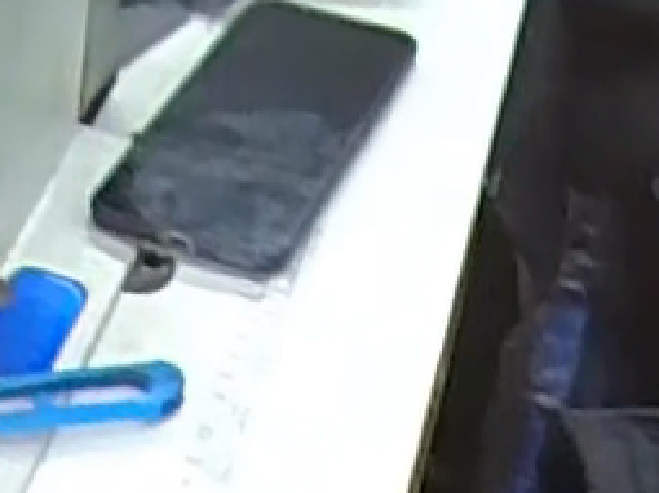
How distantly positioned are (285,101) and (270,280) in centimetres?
11.6

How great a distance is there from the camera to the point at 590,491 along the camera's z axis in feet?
2.013

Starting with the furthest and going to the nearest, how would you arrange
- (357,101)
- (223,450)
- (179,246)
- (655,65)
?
(655,65)
(357,101)
(179,246)
(223,450)

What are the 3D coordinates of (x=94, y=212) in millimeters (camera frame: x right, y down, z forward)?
(-88, -12, 592)

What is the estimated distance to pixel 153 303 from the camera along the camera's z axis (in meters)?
0.566

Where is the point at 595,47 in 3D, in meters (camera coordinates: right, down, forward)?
(0.129, -0.096, 0.779)

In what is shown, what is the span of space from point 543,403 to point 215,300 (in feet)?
0.950

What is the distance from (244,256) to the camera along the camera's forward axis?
586 millimetres

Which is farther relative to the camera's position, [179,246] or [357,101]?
[357,101]

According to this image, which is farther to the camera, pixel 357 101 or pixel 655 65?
pixel 655 65

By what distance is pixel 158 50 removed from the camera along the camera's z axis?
0.707 m

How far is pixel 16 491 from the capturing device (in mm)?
490

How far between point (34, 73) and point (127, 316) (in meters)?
0.276

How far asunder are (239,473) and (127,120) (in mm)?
209

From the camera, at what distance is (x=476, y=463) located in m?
0.854

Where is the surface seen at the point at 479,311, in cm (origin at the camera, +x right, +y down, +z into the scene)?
(7.6, 3.3, 80.7)

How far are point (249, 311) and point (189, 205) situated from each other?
0.060m

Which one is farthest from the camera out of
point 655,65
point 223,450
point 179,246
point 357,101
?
point 655,65

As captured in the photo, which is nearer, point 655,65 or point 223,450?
point 223,450

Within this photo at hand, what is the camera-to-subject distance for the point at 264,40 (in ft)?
2.304

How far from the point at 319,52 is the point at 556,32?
0.134 m

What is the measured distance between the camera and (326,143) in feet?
2.179

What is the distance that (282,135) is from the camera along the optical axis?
0.645 metres
